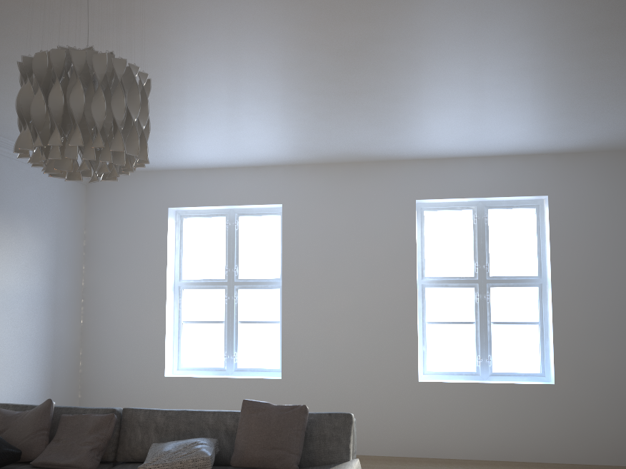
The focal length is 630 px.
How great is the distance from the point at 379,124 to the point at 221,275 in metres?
2.56

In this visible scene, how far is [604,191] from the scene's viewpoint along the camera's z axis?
18.8 ft

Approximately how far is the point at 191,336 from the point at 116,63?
517 centimetres

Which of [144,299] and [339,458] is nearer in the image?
[339,458]

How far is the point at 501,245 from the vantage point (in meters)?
6.10

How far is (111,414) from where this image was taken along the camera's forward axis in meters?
3.90

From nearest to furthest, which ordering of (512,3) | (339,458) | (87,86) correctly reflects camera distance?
(87,86) < (512,3) < (339,458)

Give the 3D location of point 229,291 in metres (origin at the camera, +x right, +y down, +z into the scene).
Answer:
(-0.86, 0.59, 6.51)

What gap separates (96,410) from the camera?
3.99 metres

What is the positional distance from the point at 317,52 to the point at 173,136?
210 centimetres

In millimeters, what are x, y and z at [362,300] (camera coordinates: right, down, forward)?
(475, 629, 6039)

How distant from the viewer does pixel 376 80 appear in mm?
3987

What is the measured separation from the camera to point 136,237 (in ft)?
21.5

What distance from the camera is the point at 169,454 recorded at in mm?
3436

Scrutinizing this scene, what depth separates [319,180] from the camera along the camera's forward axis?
6.25 m

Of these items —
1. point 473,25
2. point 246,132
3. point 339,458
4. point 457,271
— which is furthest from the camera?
point 457,271

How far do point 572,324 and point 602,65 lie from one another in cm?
270

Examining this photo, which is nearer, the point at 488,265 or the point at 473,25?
the point at 473,25

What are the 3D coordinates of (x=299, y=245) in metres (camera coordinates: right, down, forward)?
(-0.13, 0.11, 6.22)

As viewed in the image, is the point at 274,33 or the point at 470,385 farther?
the point at 470,385

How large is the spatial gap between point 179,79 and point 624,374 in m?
4.47

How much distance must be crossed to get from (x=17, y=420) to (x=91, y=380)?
101 inches

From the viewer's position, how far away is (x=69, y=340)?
20.8 feet
